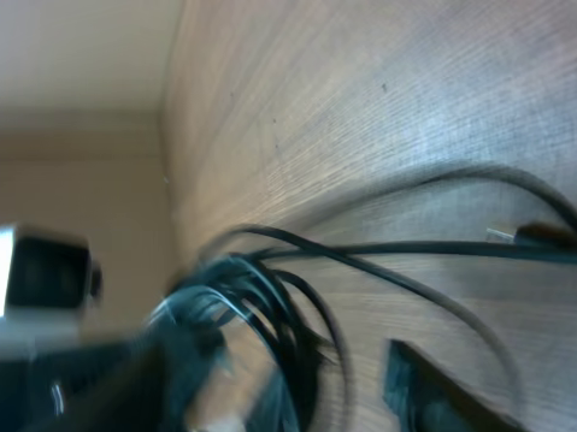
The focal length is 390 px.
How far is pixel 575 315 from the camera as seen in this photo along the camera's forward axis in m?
0.151

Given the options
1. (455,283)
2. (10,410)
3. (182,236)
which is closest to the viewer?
(10,410)

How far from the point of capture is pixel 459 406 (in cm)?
6.4

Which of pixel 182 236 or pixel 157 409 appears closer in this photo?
pixel 157 409

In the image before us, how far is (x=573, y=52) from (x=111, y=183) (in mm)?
931

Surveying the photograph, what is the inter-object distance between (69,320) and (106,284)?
0.743 m

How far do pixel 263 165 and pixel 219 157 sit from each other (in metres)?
0.155

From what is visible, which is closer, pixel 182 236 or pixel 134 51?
pixel 134 51

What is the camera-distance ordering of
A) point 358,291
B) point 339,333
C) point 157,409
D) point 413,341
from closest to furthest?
1. point 157,409
2. point 413,341
3. point 358,291
4. point 339,333

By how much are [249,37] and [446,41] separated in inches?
10.33

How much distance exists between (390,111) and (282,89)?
14.8 centimetres

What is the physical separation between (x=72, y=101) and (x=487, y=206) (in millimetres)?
915

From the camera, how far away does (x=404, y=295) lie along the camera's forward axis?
23.7cm

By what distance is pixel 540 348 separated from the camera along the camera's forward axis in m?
0.164

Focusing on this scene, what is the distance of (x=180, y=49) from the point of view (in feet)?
2.238

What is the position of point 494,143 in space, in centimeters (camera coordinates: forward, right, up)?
(17.3, 9.1, 3.2)

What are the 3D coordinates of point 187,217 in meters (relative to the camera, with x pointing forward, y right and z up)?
(0.791, -0.206, -0.002)

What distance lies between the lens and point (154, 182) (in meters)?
0.949

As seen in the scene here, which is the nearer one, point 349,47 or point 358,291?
point 349,47

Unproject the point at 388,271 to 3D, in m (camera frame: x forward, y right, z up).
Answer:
(0.247, 0.063, -0.035)

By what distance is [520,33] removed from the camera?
6.19 inches

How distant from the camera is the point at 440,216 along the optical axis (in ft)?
0.674

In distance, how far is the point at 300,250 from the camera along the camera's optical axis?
35.3 centimetres
